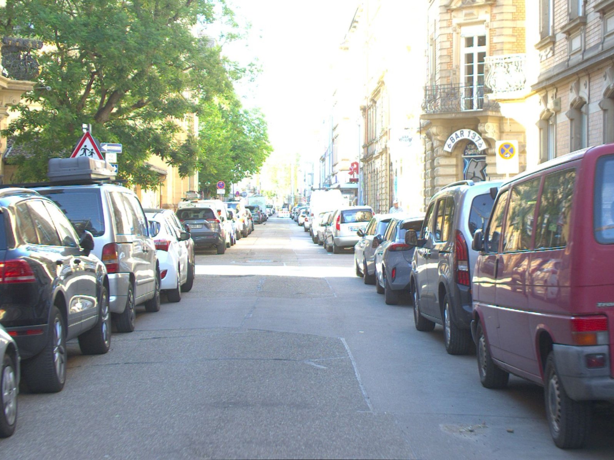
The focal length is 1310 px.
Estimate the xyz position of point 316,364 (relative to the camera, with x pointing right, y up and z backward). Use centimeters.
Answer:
(10, -130, -1275)

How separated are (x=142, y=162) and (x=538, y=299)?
123 feet

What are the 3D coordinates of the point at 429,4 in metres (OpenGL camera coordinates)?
(5.14, 9.39, -55.10)

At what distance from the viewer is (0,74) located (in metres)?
27.4

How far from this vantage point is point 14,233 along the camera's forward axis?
10.4 meters

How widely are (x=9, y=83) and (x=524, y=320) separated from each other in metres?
21.2

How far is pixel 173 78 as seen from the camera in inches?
1781

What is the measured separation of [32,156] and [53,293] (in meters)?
37.2

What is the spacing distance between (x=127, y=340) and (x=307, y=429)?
6.60 m

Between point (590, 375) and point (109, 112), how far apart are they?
38178 mm

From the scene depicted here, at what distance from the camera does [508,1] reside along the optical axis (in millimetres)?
43694

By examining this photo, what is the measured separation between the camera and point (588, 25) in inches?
970

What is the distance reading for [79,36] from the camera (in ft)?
128

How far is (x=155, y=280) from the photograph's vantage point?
58.3 ft

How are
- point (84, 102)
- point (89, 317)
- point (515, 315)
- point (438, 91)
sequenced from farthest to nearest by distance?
point (438, 91)
point (84, 102)
point (89, 317)
point (515, 315)

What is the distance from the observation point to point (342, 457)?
322 inches

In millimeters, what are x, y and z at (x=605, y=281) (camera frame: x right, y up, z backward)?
(1764, -303, -7777)

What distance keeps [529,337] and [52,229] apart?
14.3ft

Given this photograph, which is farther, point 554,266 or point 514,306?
point 514,306

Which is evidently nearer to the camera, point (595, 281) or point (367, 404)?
point (595, 281)

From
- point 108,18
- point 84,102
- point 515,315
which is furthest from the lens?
point 84,102

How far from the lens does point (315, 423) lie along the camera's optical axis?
9.37 metres

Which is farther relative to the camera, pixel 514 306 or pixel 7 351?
pixel 514 306
